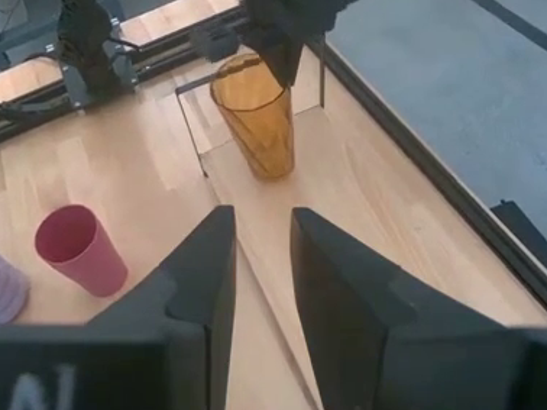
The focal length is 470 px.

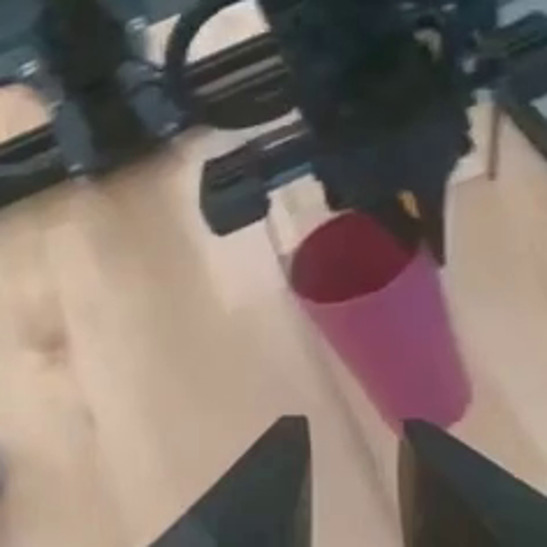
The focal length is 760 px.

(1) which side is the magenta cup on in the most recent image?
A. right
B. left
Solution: A. right
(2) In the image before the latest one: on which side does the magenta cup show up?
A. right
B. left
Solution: B. left
